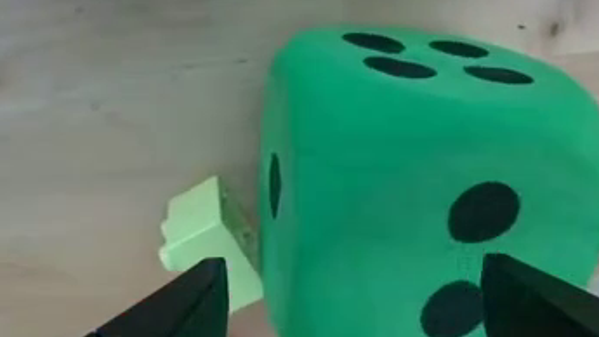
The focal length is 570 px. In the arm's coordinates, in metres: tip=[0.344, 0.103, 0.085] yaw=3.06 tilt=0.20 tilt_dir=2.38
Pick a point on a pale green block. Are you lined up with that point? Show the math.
Pale green block: pixel (205, 228)
Spot straight below the gripper: (351, 244)
Error right in the picture: about -0.033 m
Error up in the picture: about -0.021 m (as if seen from straight overhead; perspective puts the point's pixel above the landing spot)
Picture right, in the arm's axes = (cos(yaw), sin(yaw)) = (cos(3.06), sin(3.06)) = (-0.997, 0.082)
Picture up, in the arm's axes = (-sin(yaw), cos(yaw)) = (-0.082, -0.997)
Move = error right * picture right + error up * picture up = -0.033 * (-0.997, 0.082) + (-0.021) * (-0.082, -0.997) = (0.035, 0.018) m
Target = tip + move = (0.344, 0.103) + (0.035, 0.018) = (0.379, 0.121) m
Distance to move = sqrt(0.035^2 + 0.018^2) = 0.039 m
Lined up (within 0.02 m)? 0.039 >= 0.02, so no
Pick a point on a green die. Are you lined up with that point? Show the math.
Green die: pixel (438, 143)
Spot straight below the gripper: (351, 244)
Error right in the picture: about 0.018 m
Error up in the picture: about 0.022 m
Picture right, in the arm's axes = (cos(yaw), sin(yaw)) = (cos(3.06), sin(3.06)) = (-0.997, 0.082)
Picture up, in the arm's axes = (-sin(yaw), cos(yaw)) = (-0.082, -0.997)
Move = error right * picture right + error up * picture up = 0.018 * (-0.997, 0.082) + 0.022 * (-0.082, -0.997) = (-0.020, -0.020) m
Target = tip + move = (0.344, 0.103) + (-0.020, -0.020) = (0.324, 0.083) m
Distance to move = sqrt((-0.020)^2 + (-0.020)^2) = 0.028 m
Lined up (within 0.02 m)? 0.028 >= 0.02, so no
